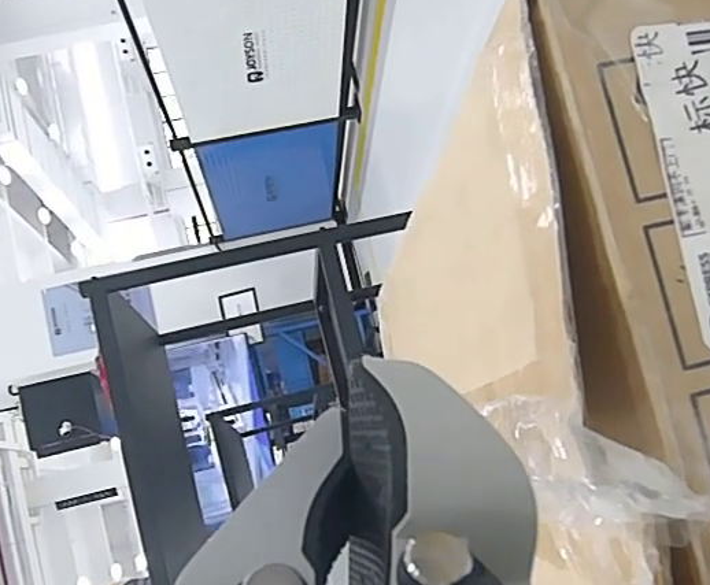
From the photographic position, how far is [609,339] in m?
0.157

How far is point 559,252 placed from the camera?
0.161m

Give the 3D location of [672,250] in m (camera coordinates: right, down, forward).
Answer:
(0.072, -0.008, 0.150)

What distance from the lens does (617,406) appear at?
159mm

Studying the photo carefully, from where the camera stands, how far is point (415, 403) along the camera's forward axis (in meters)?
0.098

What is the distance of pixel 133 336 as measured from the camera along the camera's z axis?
0.977 metres

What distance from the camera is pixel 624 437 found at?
0.159 metres

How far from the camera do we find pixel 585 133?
155mm

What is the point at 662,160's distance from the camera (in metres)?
0.155

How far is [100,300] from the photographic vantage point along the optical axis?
2.978 feet

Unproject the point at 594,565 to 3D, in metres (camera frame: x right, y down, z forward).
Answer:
(0.064, 0.076, 0.170)

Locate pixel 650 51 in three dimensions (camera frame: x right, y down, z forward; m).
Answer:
(0.070, -0.057, 0.161)
